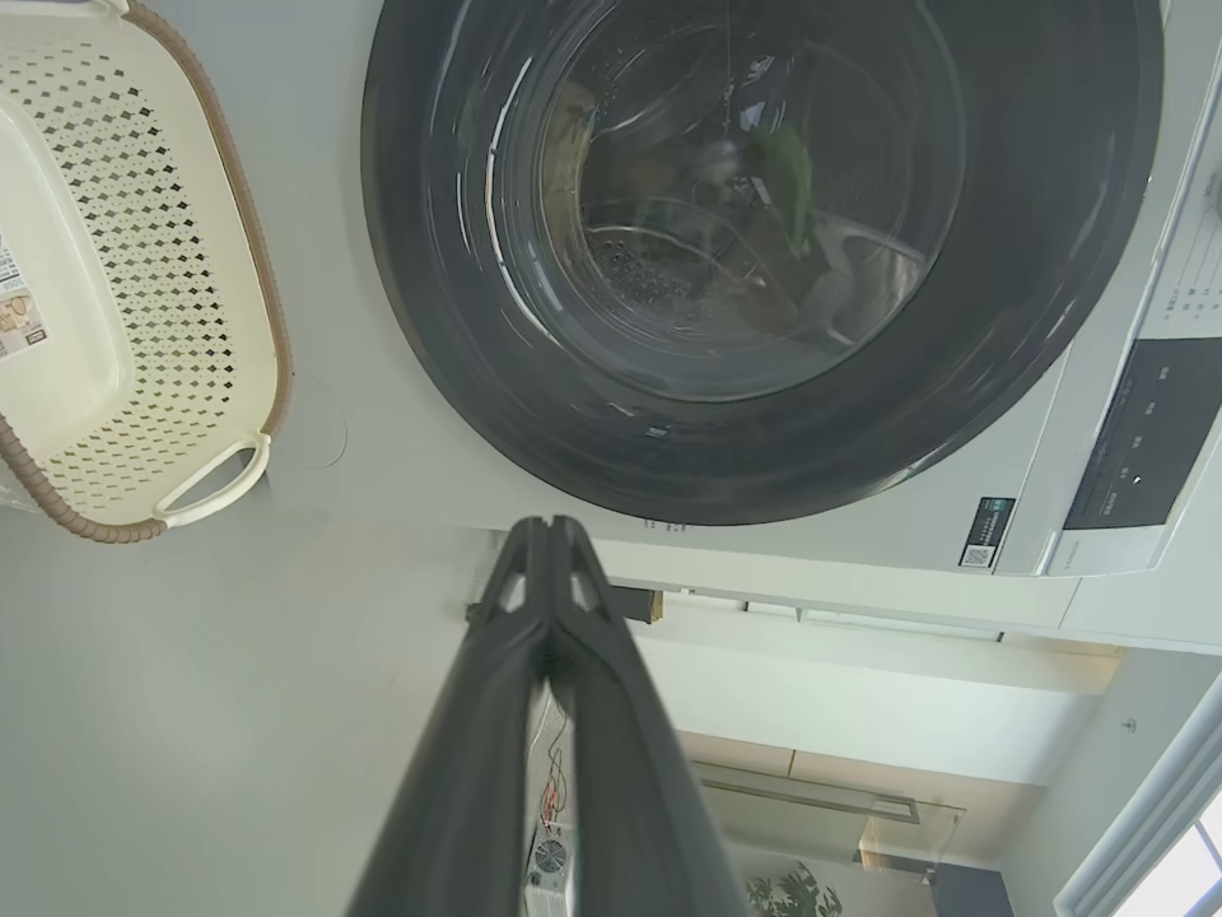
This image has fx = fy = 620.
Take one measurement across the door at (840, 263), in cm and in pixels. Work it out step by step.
Physical size: about 44.5 cm
Opposite edges: (376, 263), (1115, 263)
Size in pixels = 1115 - 376 = 739 px
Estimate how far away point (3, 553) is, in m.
0.445
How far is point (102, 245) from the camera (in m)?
0.443
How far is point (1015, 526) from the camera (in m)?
0.428
